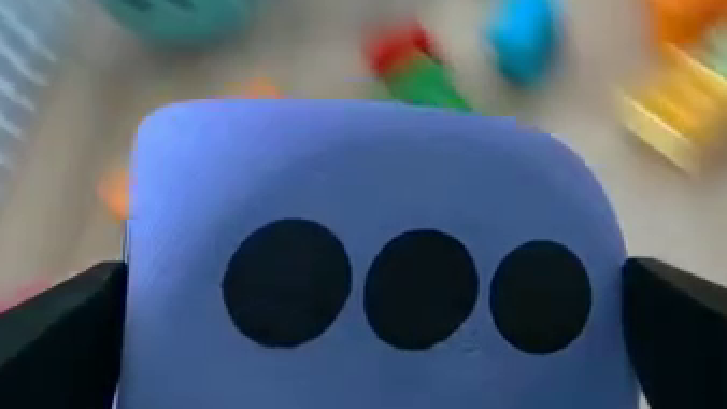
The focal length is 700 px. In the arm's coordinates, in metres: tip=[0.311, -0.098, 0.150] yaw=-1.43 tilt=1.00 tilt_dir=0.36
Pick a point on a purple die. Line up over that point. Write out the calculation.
Purple die: pixel (373, 308)
Where the gripper would land: (380, 288)
Offset right in the image ~ 0.000 m
Offset up in the image ~ -0.006 m
Image right, in the arm's axes = (cos(yaw), sin(yaw)) = (cos(-1.43), sin(-1.43)) = (0.140, -0.990)
Image up, in the arm's axes = (-sin(yaw), cos(yaw)) = (0.990, 0.140)
Move = offset right * image right + offset up * image up = 0.000 * (0.140, -0.990) + (-0.006) * (0.990, 0.140) = (-0.006, -0.001) m
Goal = tip + move = (0.311, -0.098) + (-0.006, -0.001) = (0.305, -0.099) m
Length of the move = sqrt((-0.006)**2 + (-0.001)**2) = 0.006 m
Lined up already (within 0.02 m)? 0.006 < 0.02, so yes
